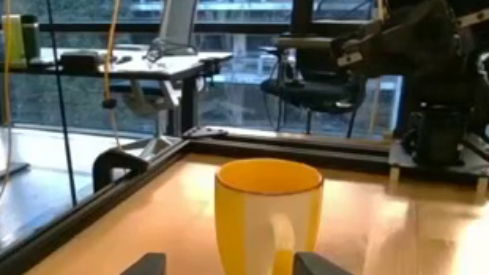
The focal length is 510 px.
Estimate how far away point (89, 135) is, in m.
3.63
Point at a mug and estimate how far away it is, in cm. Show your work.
Pixel: (265, 234)
Opposite edges: (216, 229), (317, 229)
Span in pixels = 317 − 216 = 101 px
Actual span ≈ 7.9 cm
Depth = focal length × actual span ÷ span in pixels = 510 × 7.9 ÷ 101 = 39.9 cm
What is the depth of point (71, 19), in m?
3.45
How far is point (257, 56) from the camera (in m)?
3.12
